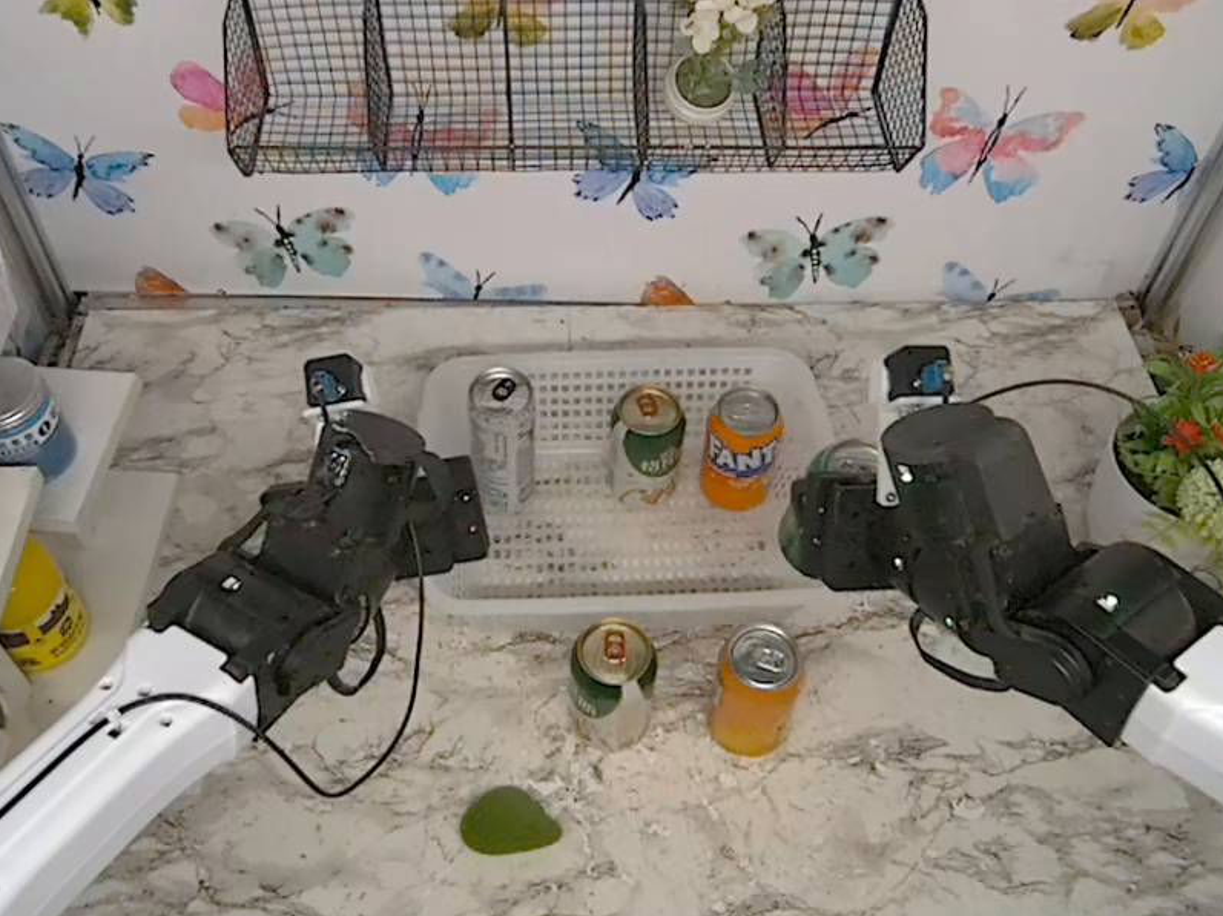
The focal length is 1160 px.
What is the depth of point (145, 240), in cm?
120.6
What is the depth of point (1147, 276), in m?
1.24
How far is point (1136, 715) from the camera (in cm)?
51.2
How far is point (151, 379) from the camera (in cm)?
117.4
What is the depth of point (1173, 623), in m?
0.52
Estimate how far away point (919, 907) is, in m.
0.85
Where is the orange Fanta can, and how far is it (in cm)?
(740, 461), 99.2 cm
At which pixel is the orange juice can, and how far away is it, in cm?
(757, 668), 84.4 cm
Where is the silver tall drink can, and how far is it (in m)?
(502, 399), 0.959 m
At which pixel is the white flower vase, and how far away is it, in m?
(703, 77), 0.972 m
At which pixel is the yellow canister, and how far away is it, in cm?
(45, 619), 89.2 cm
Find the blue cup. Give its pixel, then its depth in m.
(19, 419), 0.834 m
